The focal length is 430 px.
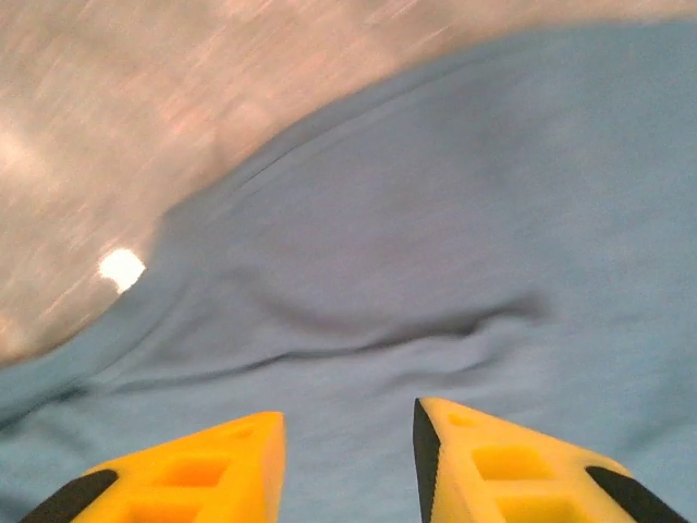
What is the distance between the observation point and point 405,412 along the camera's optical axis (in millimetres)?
202

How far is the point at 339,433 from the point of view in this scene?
20.2 centimetres

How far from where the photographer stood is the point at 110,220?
0.564ft

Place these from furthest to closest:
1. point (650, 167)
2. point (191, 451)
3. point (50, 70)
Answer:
point (650, 167)
point (50, 70)
point (191, 451)

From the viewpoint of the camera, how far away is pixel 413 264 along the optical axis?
185 mm

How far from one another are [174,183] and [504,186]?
5.33 inches

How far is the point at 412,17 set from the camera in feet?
0.529

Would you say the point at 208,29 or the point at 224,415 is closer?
the point at 208,29

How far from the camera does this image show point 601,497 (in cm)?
5.6

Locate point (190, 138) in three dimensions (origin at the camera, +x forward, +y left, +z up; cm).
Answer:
(16.6, 6.0, 4.8)

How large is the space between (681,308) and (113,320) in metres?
0.257

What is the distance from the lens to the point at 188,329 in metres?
0.185

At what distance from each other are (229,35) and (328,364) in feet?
0.459

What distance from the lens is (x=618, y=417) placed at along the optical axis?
0.691 feet

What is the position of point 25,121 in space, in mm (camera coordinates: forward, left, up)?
(161, 121, 54)

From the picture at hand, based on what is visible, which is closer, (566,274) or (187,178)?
(187,178)

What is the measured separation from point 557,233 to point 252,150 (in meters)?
0.134
